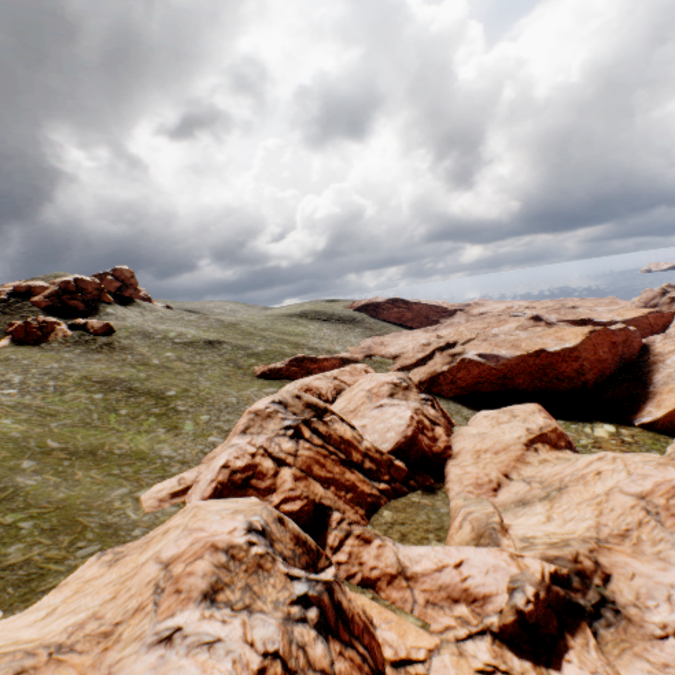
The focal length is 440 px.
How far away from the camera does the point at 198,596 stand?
17.0 m

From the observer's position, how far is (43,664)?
53.3ft

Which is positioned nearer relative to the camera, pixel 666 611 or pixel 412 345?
pixel 666 611

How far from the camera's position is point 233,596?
56.3 feet

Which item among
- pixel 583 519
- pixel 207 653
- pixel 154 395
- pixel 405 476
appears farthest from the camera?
pixel 154 395

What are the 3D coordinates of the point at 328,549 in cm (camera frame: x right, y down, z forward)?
(-58, 1287, 2744)

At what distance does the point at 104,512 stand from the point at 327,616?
17972 mm

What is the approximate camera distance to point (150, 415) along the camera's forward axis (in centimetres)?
4378

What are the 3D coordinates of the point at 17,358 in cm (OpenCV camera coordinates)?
(-3865, 255, 5268)

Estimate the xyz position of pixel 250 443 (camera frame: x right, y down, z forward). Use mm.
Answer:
(-6285, 7599, 31856)

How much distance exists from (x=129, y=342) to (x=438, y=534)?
50986mm

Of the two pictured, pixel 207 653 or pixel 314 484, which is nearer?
pixel 207 653

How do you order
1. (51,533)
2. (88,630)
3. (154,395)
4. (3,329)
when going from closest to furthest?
(88,630), (51,533), (154,395), (3,329)

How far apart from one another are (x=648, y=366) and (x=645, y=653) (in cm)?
5844

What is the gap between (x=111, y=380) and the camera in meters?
50.6

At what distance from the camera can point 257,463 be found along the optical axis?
1187 inches

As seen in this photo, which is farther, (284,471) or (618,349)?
(618,349)

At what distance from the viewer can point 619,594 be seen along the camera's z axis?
24.4 metres

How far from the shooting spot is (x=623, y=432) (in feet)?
170

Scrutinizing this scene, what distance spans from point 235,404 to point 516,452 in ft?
94.9

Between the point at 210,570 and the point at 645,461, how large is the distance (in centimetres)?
2979

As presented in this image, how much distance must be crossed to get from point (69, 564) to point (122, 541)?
114 inches

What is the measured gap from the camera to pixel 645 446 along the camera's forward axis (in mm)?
48649
